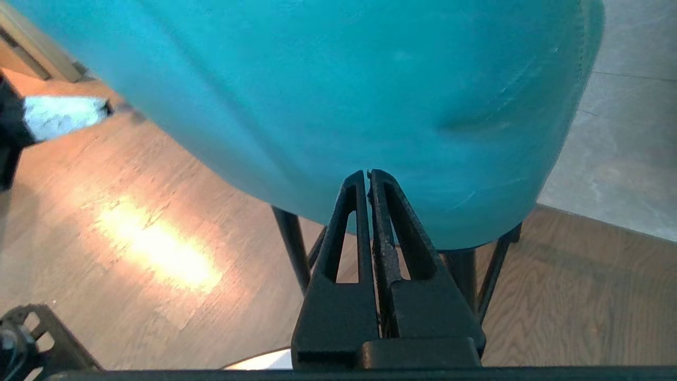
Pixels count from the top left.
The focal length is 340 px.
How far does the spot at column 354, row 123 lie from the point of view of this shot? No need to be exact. 0.15 meters.
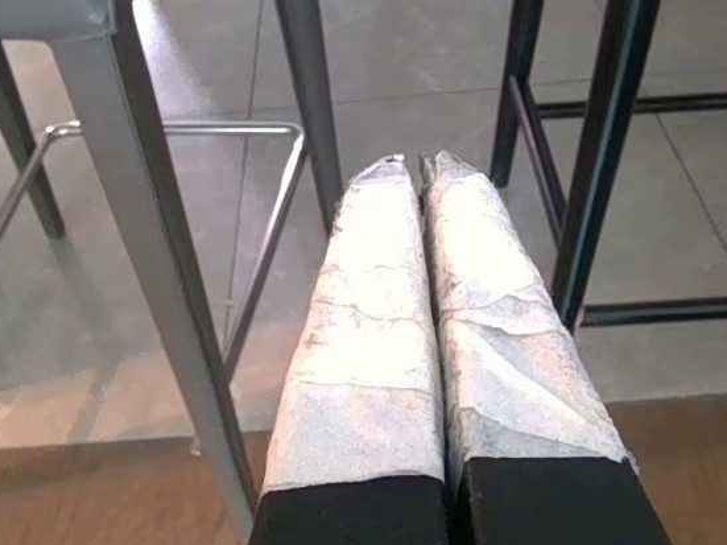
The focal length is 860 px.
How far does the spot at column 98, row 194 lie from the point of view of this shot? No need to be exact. 1.23 meters.
